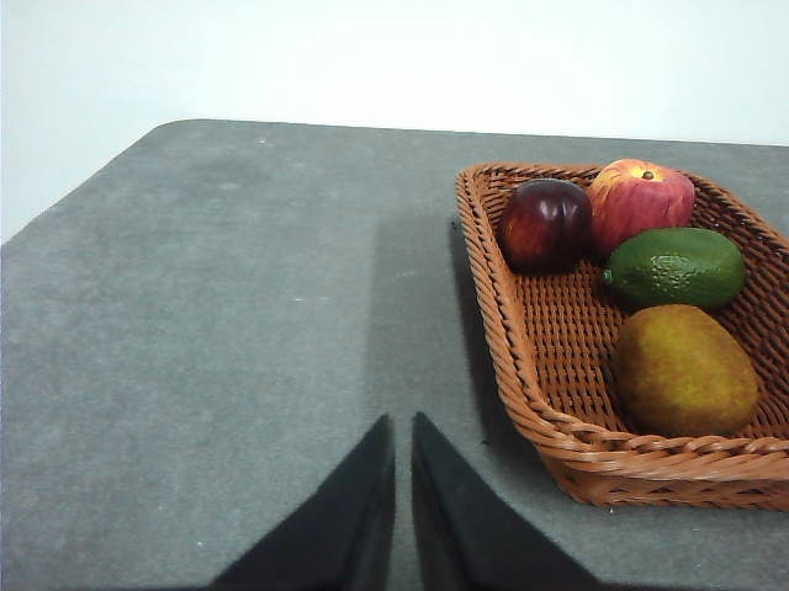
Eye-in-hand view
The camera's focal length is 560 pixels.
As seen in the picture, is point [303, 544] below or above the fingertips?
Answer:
Point [303, 544] appears below the fingertips in the picture.
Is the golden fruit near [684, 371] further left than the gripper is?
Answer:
No.
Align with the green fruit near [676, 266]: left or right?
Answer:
From what I can see, right.
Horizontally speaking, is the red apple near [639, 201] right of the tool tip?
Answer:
Yes.
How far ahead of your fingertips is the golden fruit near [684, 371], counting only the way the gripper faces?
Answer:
The golden fruit near [684, 371]: 0.121 meters.
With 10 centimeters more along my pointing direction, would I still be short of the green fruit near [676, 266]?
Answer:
Yes.
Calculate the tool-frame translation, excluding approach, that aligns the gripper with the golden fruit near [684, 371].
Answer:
Shift 0.126 meters to the right and 0.050 meters down.
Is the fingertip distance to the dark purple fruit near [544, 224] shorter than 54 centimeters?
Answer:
Yes.
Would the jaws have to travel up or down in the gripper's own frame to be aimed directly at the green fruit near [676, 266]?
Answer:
It's down in the gripper's frame.
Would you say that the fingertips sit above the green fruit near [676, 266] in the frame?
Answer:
No.
